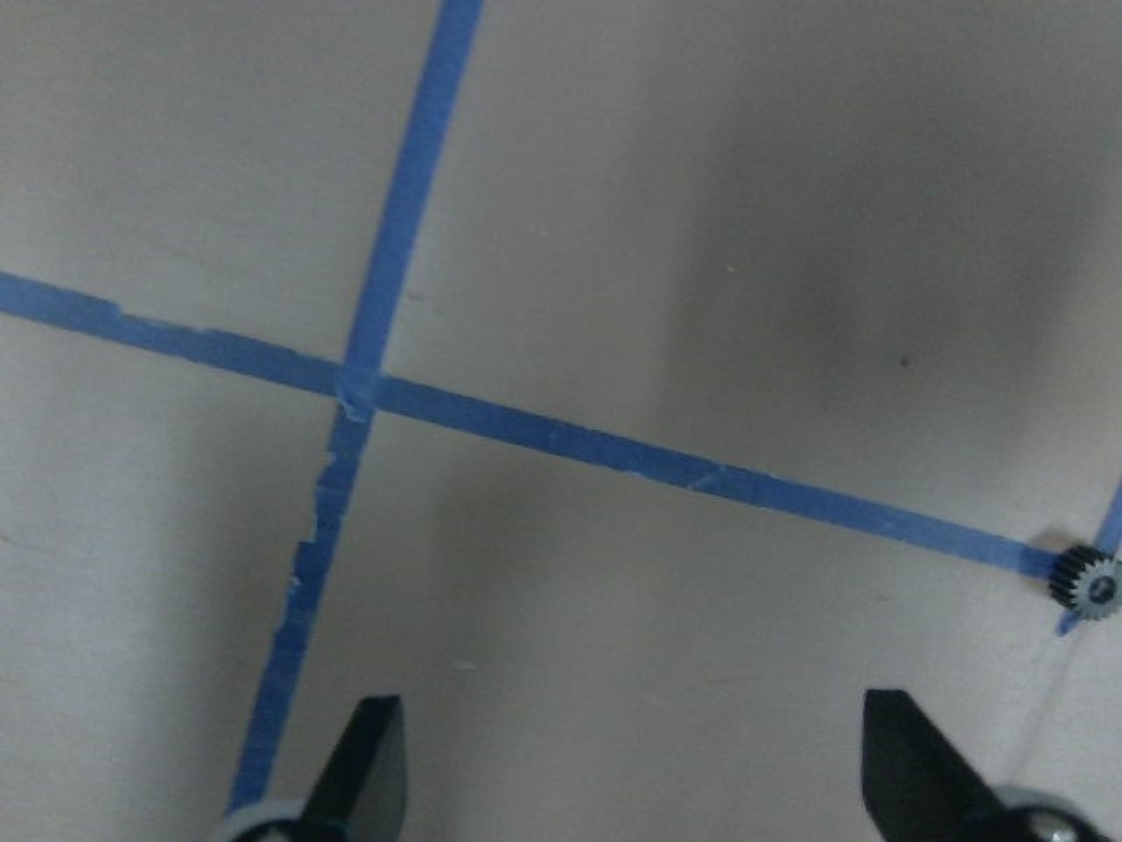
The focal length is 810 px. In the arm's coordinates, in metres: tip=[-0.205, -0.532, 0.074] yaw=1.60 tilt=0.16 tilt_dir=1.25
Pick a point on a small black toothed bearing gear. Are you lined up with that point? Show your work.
Small black toothed bearing gear: at (1084, 583)
Spot straight below the gripper: (567, 575)
Gap right in the picture ~ 0.171 m
Gap up in the picture ~ -0.016 m
Picture right, in the arm's axes = (cos(yaw), sin(yaw)) = (cos(1.60), sin(1.60)) = (-0.029, 1.000)
Picture up, in the arm's axes = (-sin(yaw), cos(yaw)) = (-1.000, -0.029)
Move = gap right * picture right + gap up * picture up = 0.171 * (-0.029, 1.000) + (-0.016) * (-1.000, -0.029) = (0.011, 0.171) m
New position = tip + move = (-0.205, -0.532) + (0.011, 0.171) = (-0.194, -0.361) m
Distance to move = sqrt(0.011**2 + 0.171**2) = 0.171 m
Lined up (within 0.02 m)? 0.171 >= 0.02, so no
